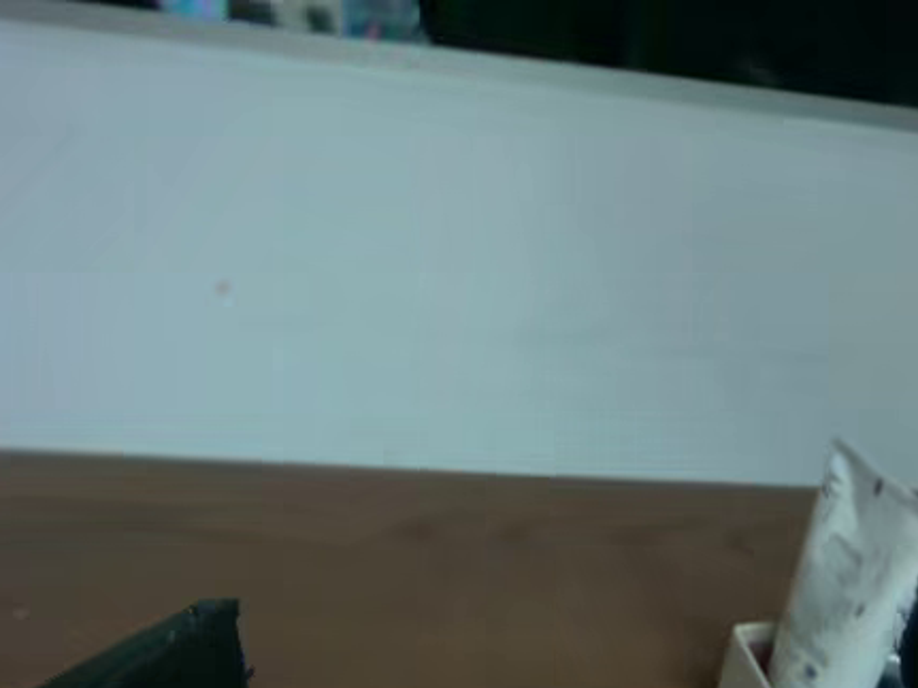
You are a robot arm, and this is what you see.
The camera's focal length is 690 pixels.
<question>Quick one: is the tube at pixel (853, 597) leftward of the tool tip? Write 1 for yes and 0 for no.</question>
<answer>0</answer>
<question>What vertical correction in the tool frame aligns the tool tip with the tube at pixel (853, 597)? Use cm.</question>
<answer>15.1 centimeters down.</answer>
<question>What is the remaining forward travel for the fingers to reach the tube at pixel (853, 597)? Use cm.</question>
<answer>Approx. 16.7 centimeters.</answer>
